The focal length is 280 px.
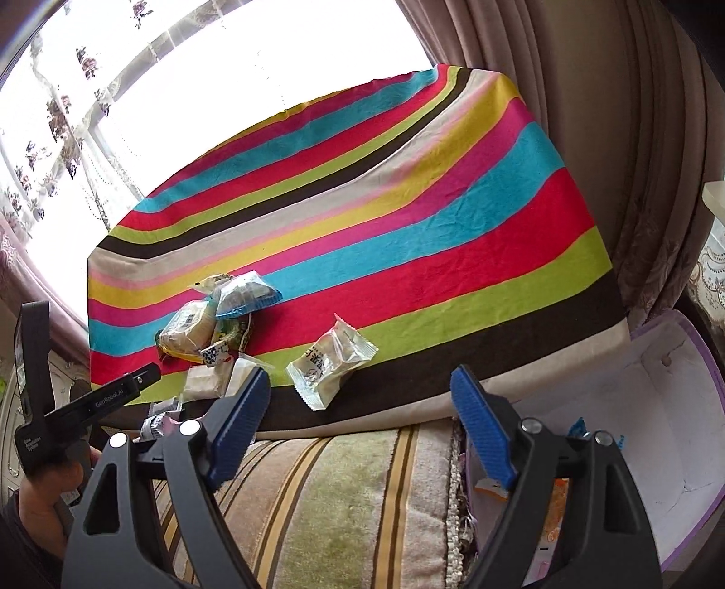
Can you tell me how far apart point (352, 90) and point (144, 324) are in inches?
25.97

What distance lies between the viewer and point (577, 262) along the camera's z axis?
0.671ft

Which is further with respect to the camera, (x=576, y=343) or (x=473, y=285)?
(x=473, y=285)

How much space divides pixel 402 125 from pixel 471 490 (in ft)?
1.771

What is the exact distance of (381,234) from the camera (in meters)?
0.351

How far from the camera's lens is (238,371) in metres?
0.251

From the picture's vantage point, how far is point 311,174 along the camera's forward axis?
50.8cm

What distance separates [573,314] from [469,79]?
37.0 centimetres

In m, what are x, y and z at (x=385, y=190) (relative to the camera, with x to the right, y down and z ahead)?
(0.036, -0.165, 0.402)

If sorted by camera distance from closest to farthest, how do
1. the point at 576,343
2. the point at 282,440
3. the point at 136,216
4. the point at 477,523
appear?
1. the point at 477,523
2. the point at 576,343
3. the point at 282,440
4. the point at 136,216

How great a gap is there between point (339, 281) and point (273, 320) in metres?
0.090

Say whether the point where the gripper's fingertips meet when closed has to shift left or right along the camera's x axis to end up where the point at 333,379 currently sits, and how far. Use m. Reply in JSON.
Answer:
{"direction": "left", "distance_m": 0.024}

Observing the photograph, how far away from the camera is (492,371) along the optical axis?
0.198 meters

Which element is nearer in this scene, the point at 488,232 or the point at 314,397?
the point at 314,397

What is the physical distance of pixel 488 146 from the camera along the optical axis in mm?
280

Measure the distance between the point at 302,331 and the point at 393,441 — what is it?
0.150 metres

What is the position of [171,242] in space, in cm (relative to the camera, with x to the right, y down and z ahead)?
(-43.7, -13.0, 52.6)

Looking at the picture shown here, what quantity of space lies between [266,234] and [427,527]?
0.463m

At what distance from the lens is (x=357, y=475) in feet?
0.531

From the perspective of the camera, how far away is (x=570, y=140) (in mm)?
401

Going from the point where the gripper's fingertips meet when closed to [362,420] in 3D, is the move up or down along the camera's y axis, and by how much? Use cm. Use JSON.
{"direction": "down", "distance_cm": 6.1}

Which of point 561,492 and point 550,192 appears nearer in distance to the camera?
point 561,492

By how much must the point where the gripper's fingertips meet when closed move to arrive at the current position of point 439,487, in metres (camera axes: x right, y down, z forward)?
(0.053, 0.094, 0.026)

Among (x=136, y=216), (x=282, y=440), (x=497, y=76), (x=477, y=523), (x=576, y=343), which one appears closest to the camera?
(x=477, y=523)

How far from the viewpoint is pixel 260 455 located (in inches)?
7.67

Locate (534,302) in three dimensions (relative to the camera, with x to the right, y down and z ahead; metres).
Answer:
(0.157, 0.003, 0.220)

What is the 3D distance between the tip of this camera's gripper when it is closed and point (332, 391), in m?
0.107
